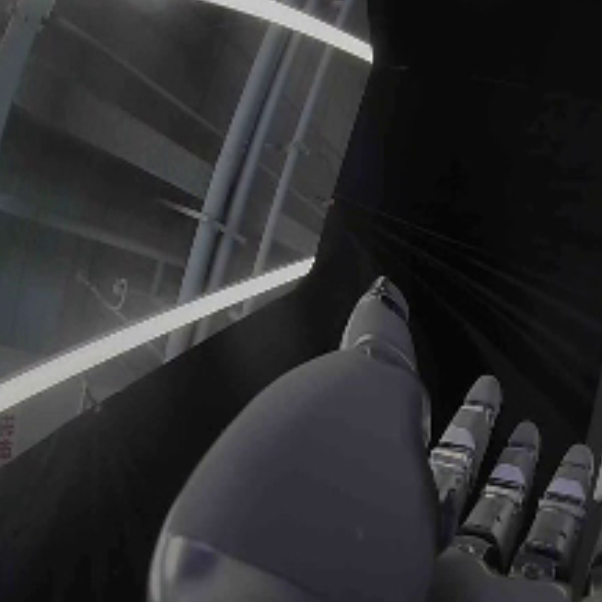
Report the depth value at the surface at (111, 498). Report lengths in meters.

roughly 0.758 m

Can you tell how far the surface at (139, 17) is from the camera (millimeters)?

roughly 1889 mm

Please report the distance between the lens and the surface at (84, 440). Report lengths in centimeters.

roughly 88.0 cm

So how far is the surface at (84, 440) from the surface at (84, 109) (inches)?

roughly 64.4 in

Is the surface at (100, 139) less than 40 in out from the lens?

no

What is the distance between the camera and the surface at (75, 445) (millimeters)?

roughly 860 mm

